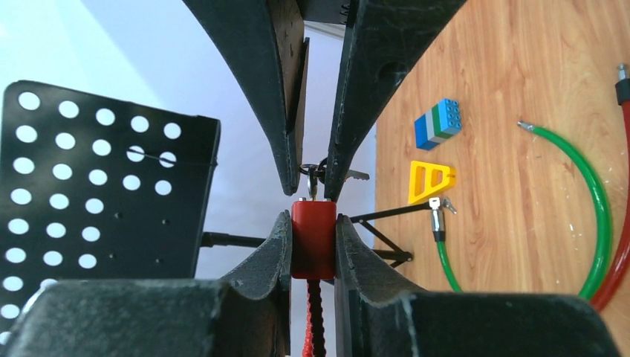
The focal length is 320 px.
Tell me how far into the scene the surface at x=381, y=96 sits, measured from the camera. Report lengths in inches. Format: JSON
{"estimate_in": 3.7}
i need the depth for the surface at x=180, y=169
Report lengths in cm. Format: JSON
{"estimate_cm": 46.9}
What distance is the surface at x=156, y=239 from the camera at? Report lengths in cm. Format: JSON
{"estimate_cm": 48.5}
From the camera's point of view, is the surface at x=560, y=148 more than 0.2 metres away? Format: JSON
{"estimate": true}
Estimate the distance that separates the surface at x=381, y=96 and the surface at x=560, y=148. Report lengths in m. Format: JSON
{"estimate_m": 0.428}
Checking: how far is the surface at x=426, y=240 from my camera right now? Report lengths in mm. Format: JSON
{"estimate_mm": 646}
